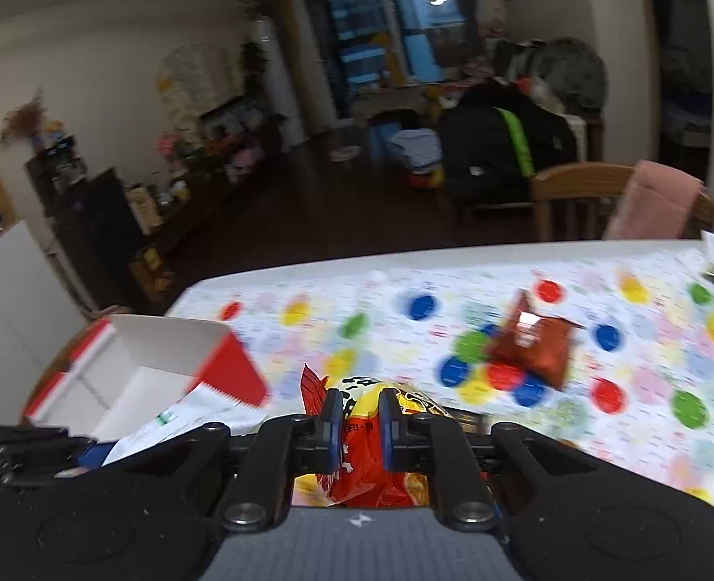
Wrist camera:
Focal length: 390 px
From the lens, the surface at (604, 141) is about 1.63 m away.
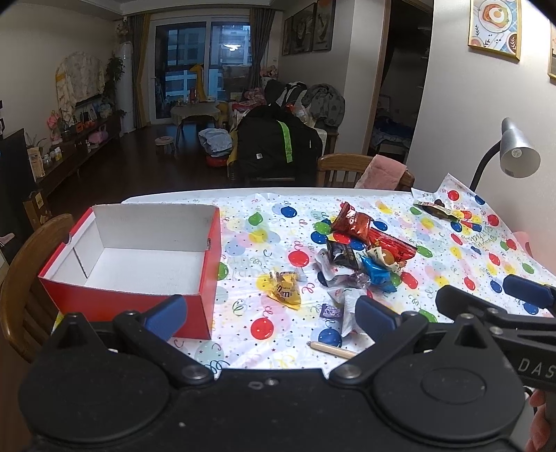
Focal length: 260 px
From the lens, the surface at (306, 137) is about 1.95 m away.
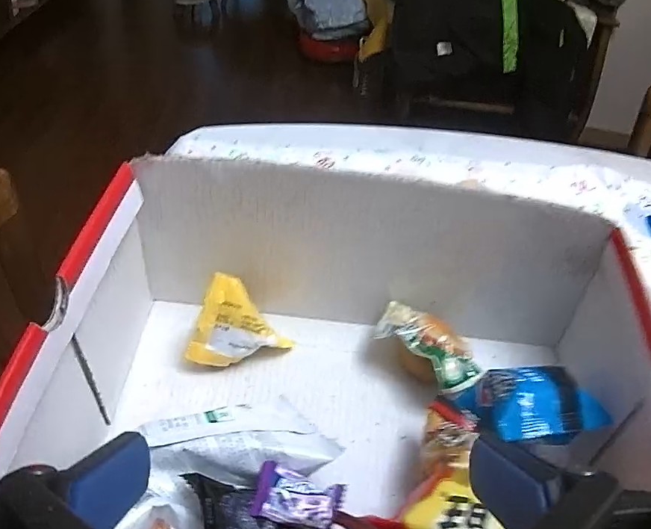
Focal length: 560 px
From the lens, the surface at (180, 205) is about 0.31 m away.
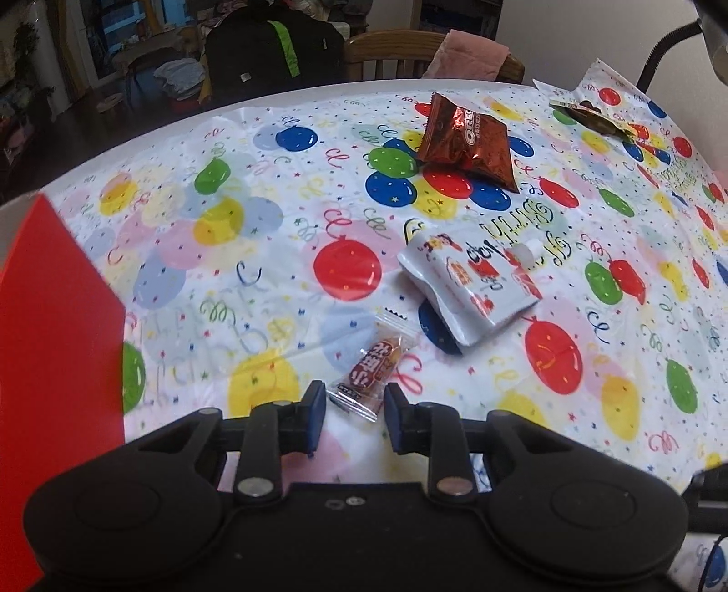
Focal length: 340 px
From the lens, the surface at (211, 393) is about 0.17 m away.
